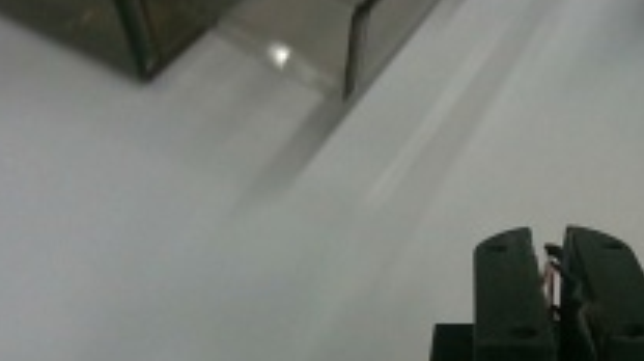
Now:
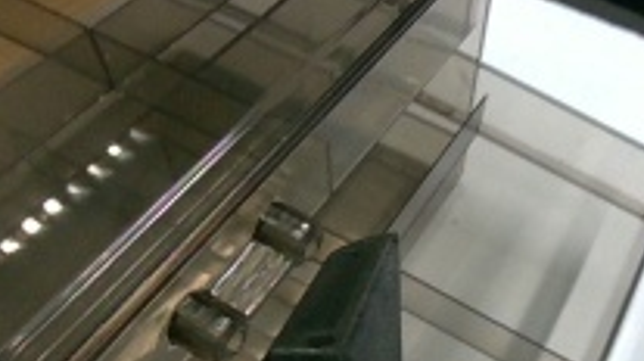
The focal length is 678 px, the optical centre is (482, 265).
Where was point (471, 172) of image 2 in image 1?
out of view
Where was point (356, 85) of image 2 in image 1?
out of view
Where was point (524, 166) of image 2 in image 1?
out of view
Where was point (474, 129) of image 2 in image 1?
out of view
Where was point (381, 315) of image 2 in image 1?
on the gripper
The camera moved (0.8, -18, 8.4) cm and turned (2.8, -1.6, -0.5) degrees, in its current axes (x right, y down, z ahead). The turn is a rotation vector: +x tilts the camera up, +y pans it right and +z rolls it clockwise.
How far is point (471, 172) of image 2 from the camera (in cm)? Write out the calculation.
Match in image 1: out of view, so can't triangulate
Depth ~ 27.0 cm
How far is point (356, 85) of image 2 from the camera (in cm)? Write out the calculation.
Match in image 1: out of view, so can't triangulate
Depth ~ 15.1 cm
